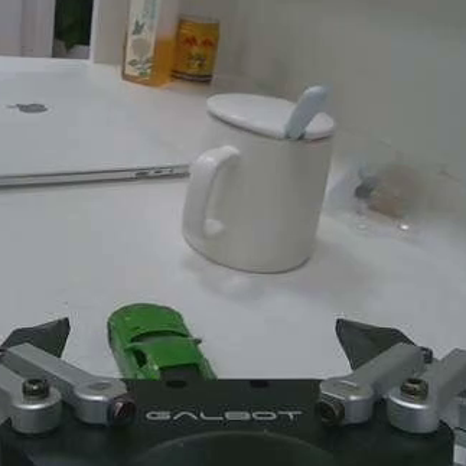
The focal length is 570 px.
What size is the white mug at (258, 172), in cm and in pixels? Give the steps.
Actual span: about 11.5 cm
Endpoints: (240, 269), (273, 98)
Apparent span = sqrt((273 - 240)^2 + (269 - 98)^2) = 174 px
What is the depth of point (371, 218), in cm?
44.7
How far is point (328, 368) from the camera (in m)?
0.283
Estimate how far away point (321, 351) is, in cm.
29.4
